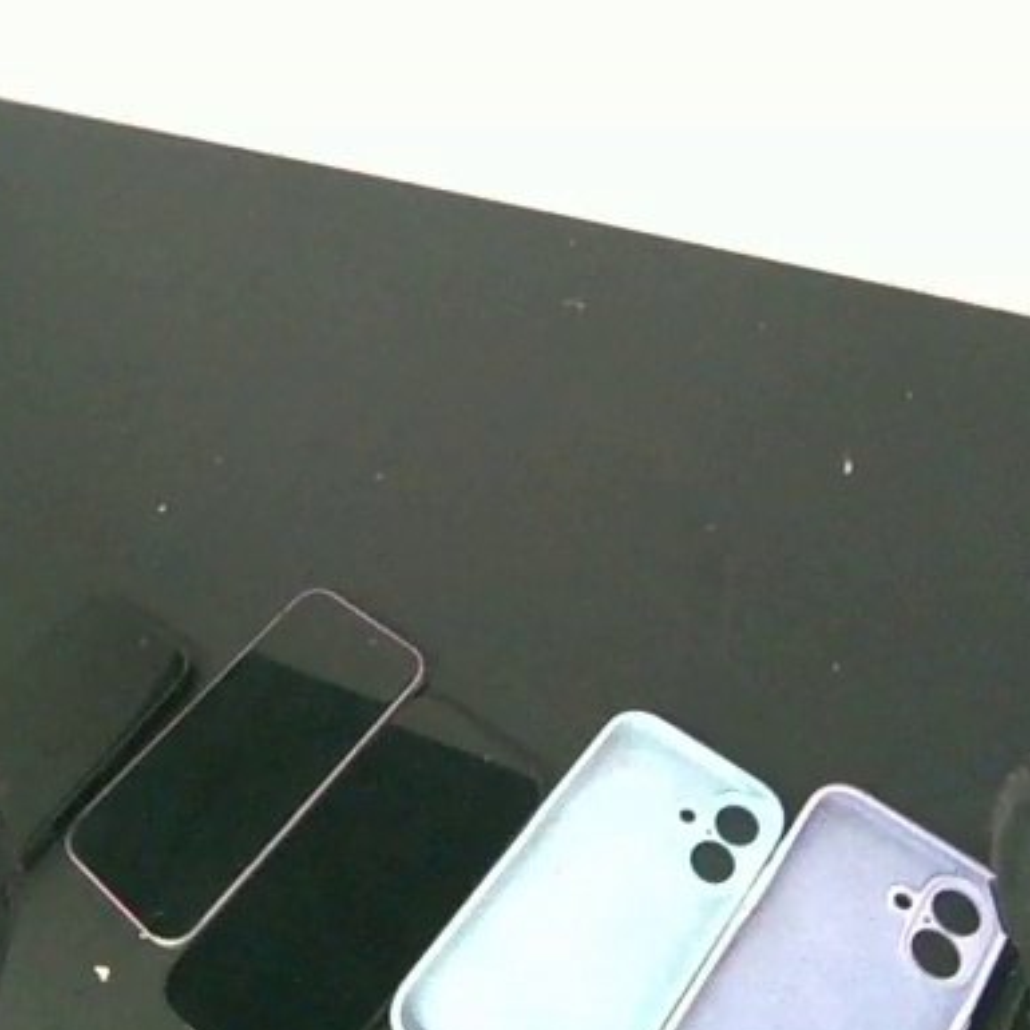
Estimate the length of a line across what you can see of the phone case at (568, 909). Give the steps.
True span: about 7.5 cm
Edge pixels: (503, 858), (678, 995)
Span in pixels = sqrt((678 - 503)^2 + (995 - 858)^2) = 222 px
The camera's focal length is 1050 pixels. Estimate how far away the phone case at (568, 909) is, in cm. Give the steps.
Depth = focal length * true span / span in pixels = 1050 * 7.5 / 222 = 35.5 cm
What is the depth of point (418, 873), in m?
0.384
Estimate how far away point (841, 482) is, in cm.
49.6
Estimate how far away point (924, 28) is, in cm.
49.2
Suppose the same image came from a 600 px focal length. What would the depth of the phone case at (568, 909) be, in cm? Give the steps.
Depth = focal length * true span / span in pixels = 600 * 7.5 / 222 = 20.3 cm
